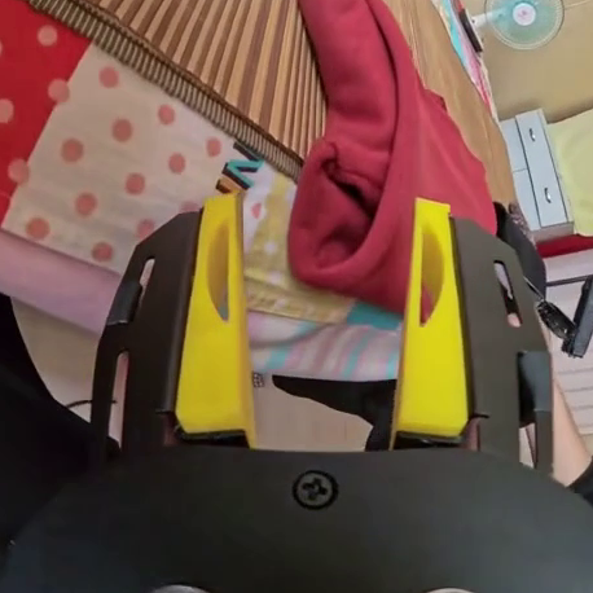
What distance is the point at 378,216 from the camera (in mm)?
241

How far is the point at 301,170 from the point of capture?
253 millimetres

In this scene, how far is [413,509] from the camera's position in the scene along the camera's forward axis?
0.168 feet

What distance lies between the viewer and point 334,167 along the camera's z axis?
0.798 feet

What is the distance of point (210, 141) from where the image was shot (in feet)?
0.630

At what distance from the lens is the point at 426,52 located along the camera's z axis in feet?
2.181

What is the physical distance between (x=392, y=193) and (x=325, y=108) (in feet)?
0.363

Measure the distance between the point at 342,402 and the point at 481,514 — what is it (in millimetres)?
771

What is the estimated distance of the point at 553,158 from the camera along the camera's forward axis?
2.288m

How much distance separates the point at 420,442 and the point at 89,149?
17.2cm

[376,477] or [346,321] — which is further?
[346,321]

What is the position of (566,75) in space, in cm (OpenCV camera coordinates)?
(206.5, -157.0, 192.0)

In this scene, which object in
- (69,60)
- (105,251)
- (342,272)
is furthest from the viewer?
(342,272)

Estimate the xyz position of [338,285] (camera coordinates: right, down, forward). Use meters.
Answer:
(0.029, -0.007, 0.252)

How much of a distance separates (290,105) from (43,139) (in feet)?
0.573

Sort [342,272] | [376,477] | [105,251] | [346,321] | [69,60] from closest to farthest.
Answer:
[376,477]
[69,60]
[105,251]
[342,272]
[346,321]

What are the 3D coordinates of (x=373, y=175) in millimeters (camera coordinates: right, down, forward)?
(55, -85, 245)

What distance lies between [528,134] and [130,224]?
10.546 feet

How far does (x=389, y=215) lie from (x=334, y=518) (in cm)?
21.6

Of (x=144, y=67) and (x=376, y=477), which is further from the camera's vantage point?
(x=144, y=67)

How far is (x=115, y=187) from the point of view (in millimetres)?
163

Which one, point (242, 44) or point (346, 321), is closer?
point (242, 44)

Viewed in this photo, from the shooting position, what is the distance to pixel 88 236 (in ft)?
0.546
